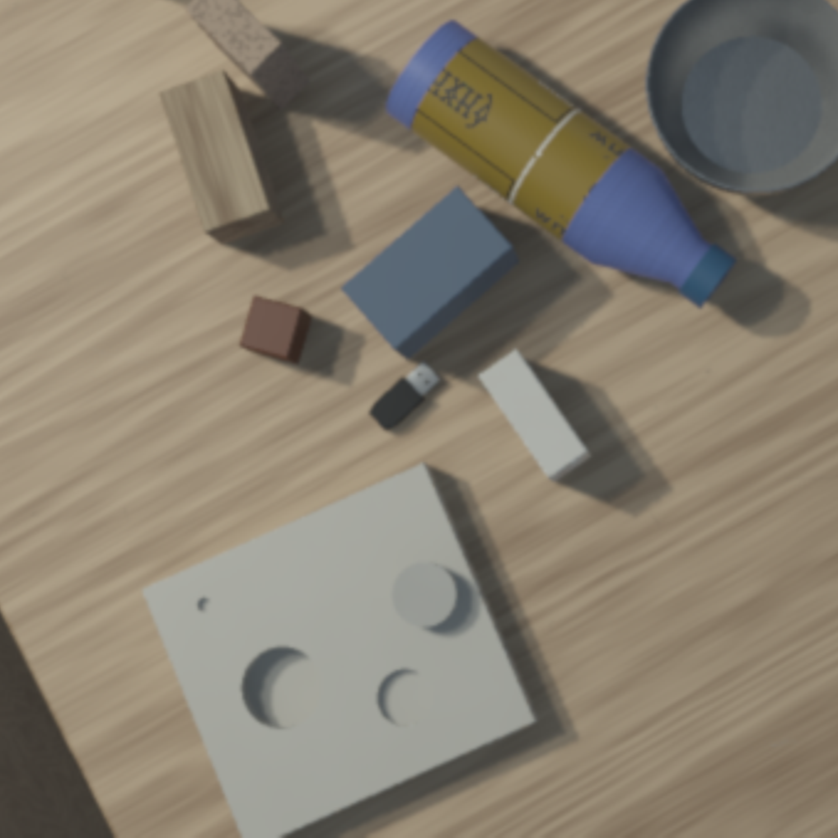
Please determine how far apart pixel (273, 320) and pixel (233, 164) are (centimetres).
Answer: 7.7
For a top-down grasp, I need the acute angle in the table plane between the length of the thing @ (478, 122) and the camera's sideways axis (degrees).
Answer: 37
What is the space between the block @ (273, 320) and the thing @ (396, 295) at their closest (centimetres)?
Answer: 2.2
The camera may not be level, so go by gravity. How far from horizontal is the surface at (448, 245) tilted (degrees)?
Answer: 0
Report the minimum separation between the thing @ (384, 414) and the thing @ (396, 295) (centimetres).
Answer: 0.6
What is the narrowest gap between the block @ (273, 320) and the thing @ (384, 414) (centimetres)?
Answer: 4.3
